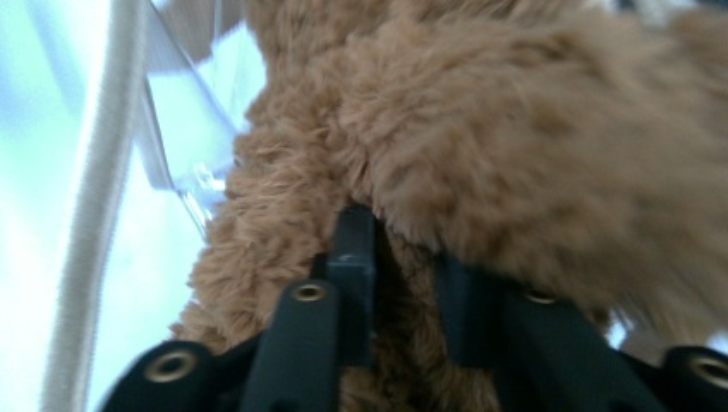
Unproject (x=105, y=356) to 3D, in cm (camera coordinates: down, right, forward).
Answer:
(9.4, -16.2, 23.3)

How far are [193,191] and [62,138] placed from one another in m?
0.106

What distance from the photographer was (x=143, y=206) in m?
0.262

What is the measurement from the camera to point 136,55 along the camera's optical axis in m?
0.289

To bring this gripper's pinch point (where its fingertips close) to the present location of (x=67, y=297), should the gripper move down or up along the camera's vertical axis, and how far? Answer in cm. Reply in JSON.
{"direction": "down", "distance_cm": 5.3}

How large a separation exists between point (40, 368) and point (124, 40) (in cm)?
23.7

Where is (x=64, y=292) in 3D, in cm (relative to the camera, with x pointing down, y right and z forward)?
(5.7, -19.5, 24.1)

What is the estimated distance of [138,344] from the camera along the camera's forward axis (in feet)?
0.774

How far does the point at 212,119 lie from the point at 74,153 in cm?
9.9

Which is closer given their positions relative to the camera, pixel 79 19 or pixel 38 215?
pixel 38 215

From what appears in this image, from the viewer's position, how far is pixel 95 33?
29.7 centimetres

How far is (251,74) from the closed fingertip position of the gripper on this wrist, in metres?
0.240

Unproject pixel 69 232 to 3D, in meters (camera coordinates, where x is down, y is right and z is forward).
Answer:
(0.018, -0.201, 0.252)

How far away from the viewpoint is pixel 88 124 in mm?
274

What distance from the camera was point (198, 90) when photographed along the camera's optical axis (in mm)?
291

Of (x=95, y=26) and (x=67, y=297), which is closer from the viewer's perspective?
(x=67, y=297)

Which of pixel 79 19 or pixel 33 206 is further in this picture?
pixel 79 19

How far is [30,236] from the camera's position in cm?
25.0

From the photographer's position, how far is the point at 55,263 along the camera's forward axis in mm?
246

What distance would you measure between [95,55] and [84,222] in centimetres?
13.6

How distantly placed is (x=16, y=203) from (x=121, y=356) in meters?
0.132

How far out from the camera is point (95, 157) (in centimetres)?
26.7

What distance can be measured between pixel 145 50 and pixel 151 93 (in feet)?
0.119

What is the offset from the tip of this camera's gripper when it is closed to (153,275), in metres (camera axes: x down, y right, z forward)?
(0.040, -0.150, 0.136)
